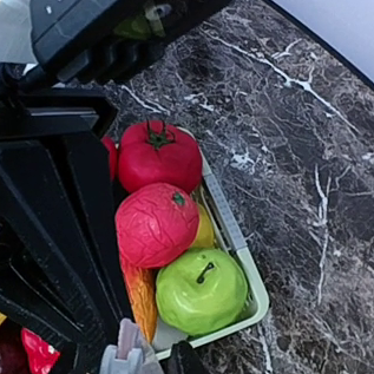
the green apple at [200, 291] width (real)	7.4 cm.
the green apple at [200, 291] depth	30.2 cm.
